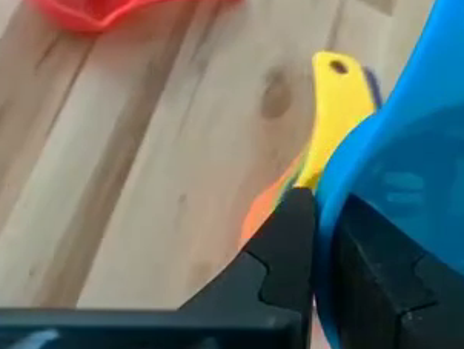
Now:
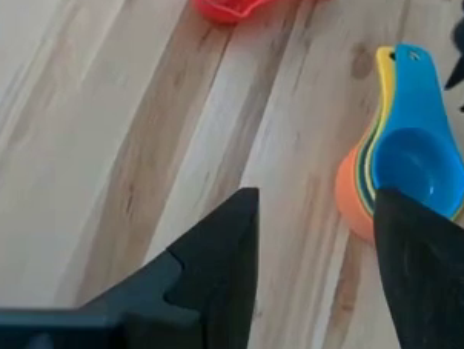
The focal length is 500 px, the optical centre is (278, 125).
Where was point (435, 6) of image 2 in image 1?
[374, 23]
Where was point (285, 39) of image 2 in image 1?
[170, 59]
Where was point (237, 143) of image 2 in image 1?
[87, 214]
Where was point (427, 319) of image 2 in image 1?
on the gripper
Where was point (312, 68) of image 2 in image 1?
[207, 102]
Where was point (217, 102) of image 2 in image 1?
[60, 151]
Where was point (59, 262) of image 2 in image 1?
out of view
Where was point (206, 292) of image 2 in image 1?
on the gripper
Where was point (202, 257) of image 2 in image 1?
on the gripper
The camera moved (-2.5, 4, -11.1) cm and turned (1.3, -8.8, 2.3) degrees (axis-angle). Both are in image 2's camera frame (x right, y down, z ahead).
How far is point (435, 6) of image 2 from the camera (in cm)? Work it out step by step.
Same point in image 1: (374, 23)
Lens distortion: small
Without the rotation = (374, 23) rotated by (-1.3, 8.8, -2.3) degrees = (452, 25)
Disparity in y = 25 - 6 = 19 px
Pixels from centre = 25 - 125 = -100 px
Depth = (focal length * move down - pixels from centre * move ahead) / disparity = (500 * 4 - (-100) * (-11.1)) / 19 = (2000 - 1110) / 19 = 890 / 19 = 46.8 cm
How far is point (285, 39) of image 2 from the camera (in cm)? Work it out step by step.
Same point in image 1: (170, 59)
Lens distortion: small
Without the rotation = (170, 59) rotated by (-1.3, 8.8, -2.3) degrees = (246, 75)
Disparity in x = 246 - 285 = -39 px
Pixels from centre = 246 - 278 = -32 px
Depth = (focal length * move right - pixels from centre * move ahead) / disparity = (500 * (-2.5) - (-32) * (-11.1)) / (-39) = (-1250 - 355.2) / (-39) = -1605.2 / (-39) = 41.2 cm
